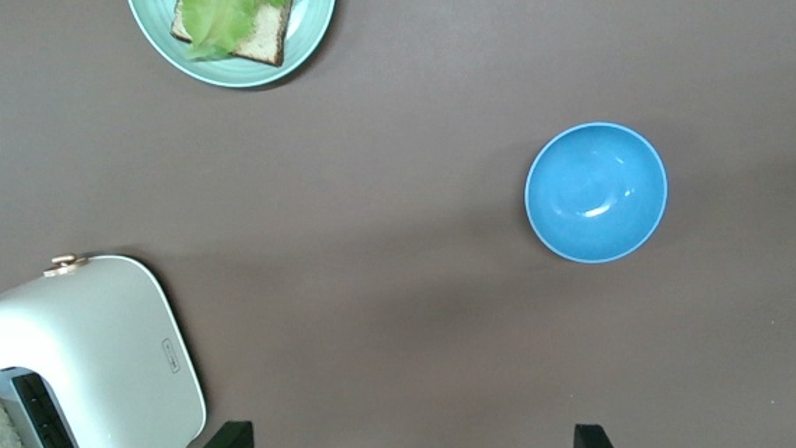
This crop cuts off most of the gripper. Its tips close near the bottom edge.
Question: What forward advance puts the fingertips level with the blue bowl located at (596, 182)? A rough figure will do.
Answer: 39 cm.

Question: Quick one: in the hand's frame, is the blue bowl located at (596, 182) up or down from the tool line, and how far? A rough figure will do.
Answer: 8 cm up.

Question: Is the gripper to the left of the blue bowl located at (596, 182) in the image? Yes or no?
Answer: Yes.

